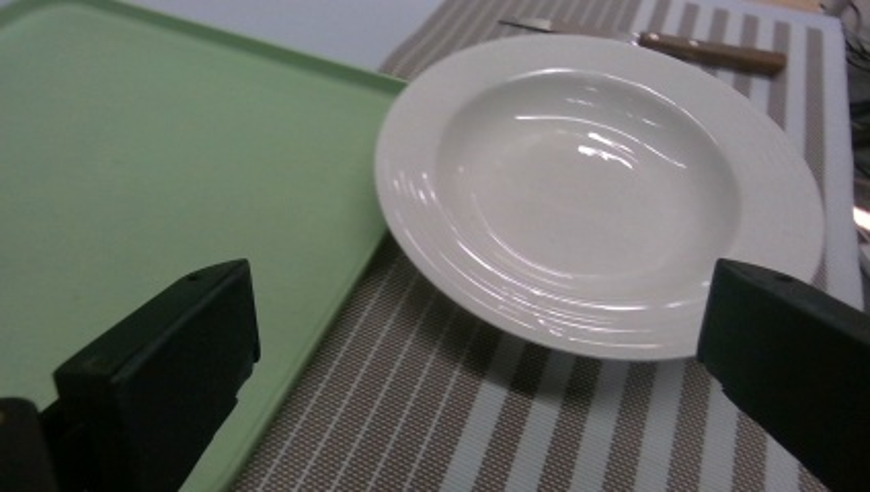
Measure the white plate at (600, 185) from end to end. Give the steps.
Actual span ~ 21.4 cm
Endpoints: (380, 131), (818, 265)
Apparent span = sqrt((818 - 380)**2 + (265 - 131)**2) = 458 px
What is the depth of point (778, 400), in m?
0.07
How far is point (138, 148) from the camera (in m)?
0.28
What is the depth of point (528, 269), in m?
0.22
